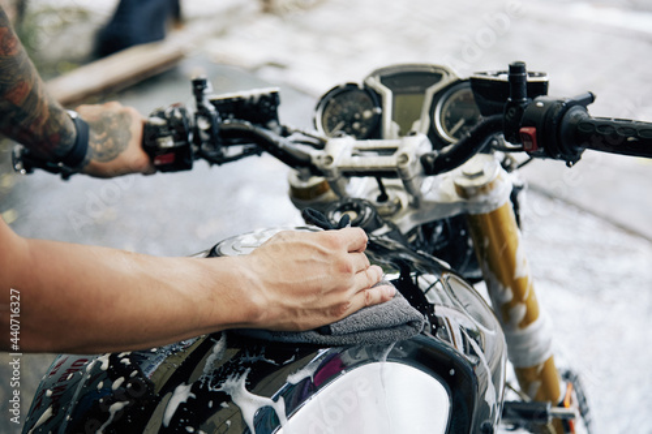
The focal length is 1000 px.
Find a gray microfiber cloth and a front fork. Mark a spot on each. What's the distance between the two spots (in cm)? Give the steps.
Gray microfiber cloth: at (356, 326), depth ≈ 98.1 cm
Front fork: at (510, 278), depth ≈ 123.9 cm
Gap in the image plane ≈ 20.1 cm
Depth gap = 123.9 - 98.1 = 25.8 cm
Total distance = √(gap in the image plane² + depth gap²) = √(20.1² + 25.8²) = 32.7 cm
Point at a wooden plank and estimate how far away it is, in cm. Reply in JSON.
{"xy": [119, 69], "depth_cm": 346.9}
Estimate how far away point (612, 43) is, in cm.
344.1
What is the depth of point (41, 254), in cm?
89.5
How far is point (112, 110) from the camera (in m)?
1.30
